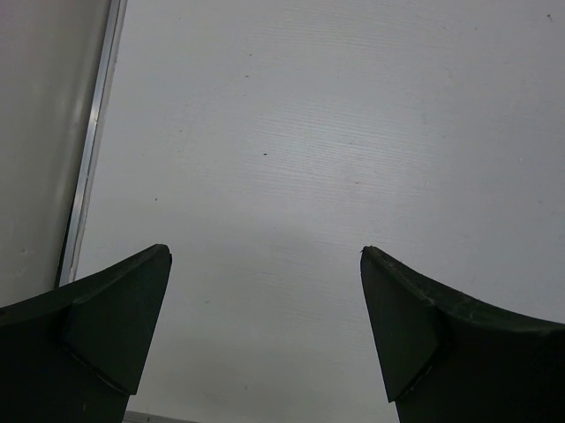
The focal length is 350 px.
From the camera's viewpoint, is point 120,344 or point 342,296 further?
point 342,296

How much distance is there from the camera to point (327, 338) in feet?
1.266

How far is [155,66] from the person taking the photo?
1.336 ft

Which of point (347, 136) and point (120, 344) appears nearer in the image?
point (120, 344)

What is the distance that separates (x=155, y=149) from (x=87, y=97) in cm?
11.4

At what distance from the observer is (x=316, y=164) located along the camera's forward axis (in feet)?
1.305

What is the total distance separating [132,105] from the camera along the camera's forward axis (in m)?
0.405

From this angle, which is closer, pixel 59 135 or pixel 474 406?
pixel 474 406

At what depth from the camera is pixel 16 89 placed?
13.56 inches

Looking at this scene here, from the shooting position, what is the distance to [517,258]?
1.273 feet

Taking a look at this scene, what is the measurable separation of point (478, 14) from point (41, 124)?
1.704 feet

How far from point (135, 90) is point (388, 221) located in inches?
13.08

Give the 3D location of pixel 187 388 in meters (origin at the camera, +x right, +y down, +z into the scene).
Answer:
(-0.099, 0.194, 0.385)

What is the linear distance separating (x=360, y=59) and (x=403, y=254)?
0.232 meters

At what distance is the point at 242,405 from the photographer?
0.383 meters

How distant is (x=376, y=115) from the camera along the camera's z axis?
0.400 m

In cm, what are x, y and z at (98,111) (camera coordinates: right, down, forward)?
(-21.2, -12.4, 41.1)

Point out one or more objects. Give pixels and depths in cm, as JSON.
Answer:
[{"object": "metal rail", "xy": [93, 150], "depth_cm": 40.9}]
